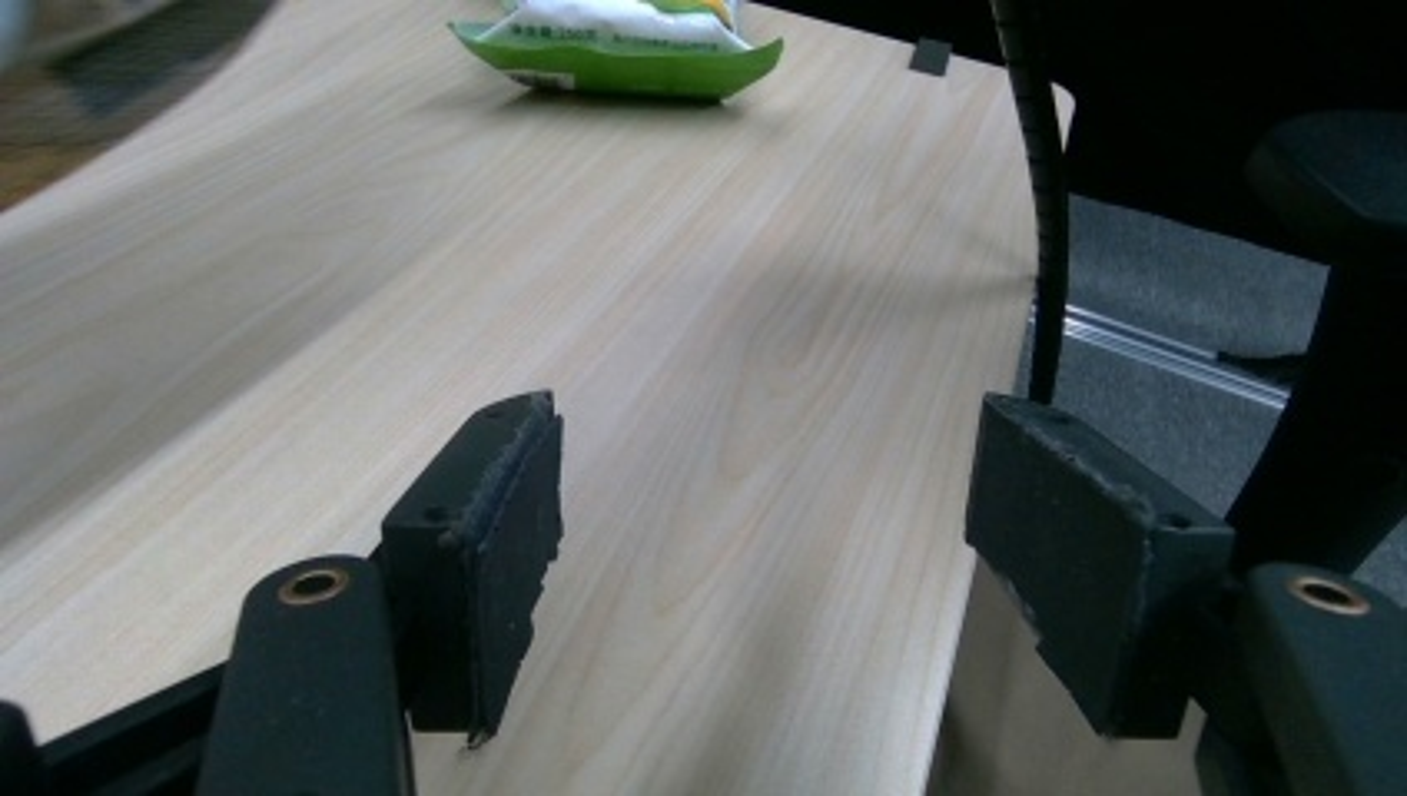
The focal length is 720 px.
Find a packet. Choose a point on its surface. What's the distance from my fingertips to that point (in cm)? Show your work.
Where the fingertips would meet: pixel (765, 446), depth ≈ 11.4 cm
Packet: pixel (662, 48), depth ≈ 32.0 cm
Forward = object depth − fingertip depth = 32.0 − 11.4 = 20.6 cm
Right of the fingertips ≈ -2.8 cm
Down from the fingertips ≈ -16.4 cm
Straight-line distance = √(forward² + right² + down²) = √(20.6² + (-2.8)² + (-16.4)²) = 26.5 cm
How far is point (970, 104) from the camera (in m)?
0.386
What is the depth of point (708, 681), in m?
0.163
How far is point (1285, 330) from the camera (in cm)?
131.7
